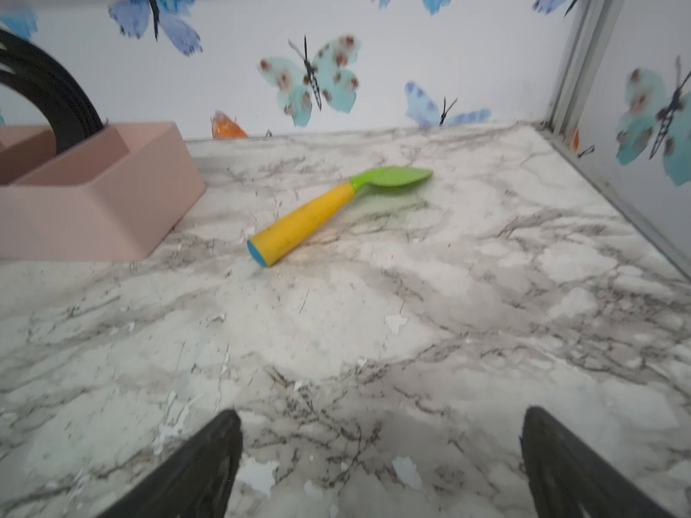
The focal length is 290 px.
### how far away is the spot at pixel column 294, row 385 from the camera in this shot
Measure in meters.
0.176 meters.

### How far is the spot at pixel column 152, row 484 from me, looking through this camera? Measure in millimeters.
69 millimeters.

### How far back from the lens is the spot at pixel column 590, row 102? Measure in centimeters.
38.6 centimeters.

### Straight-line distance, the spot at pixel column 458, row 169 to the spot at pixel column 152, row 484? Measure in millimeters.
340 millimeters.

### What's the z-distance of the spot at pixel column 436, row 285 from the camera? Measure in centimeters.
21.4 centimeters.

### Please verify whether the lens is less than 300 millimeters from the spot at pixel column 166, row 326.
Yes.

